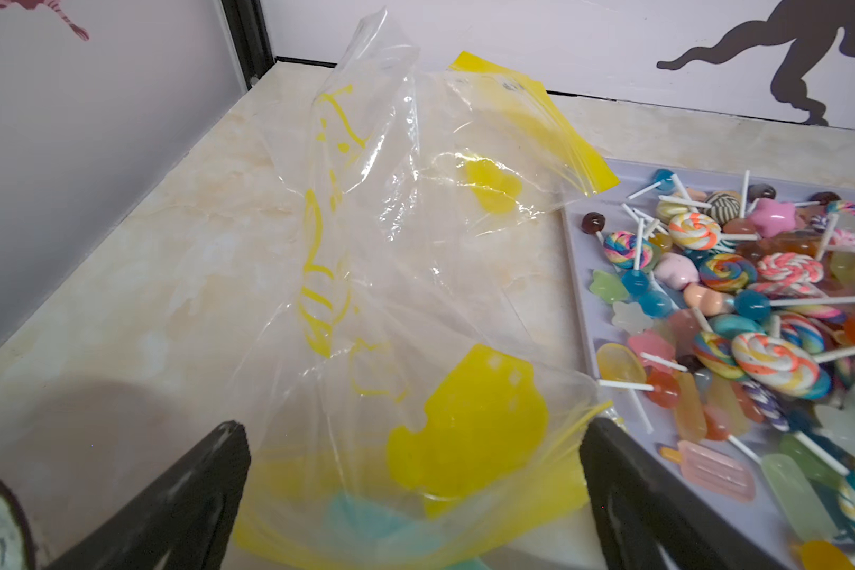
the lilac tray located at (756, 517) sideways correction	Right 13.9 centimetres
tool tip to the lilac tray along axis	1.7 centimetres
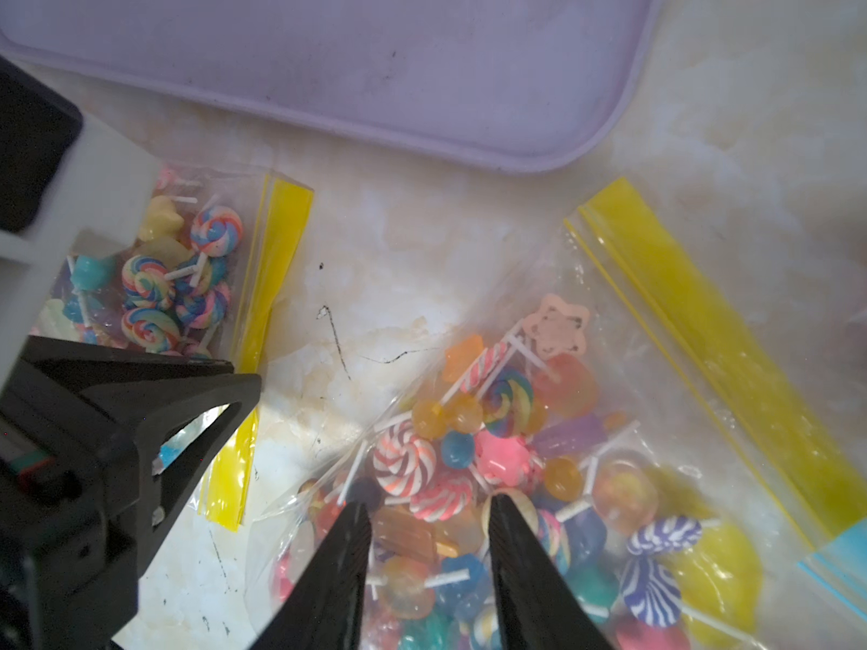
the ziploc bag located at (562, 411) sideways correction	Right 5.4 centimetres
tool tip to the tray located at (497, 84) along axis	11.0 centimetres
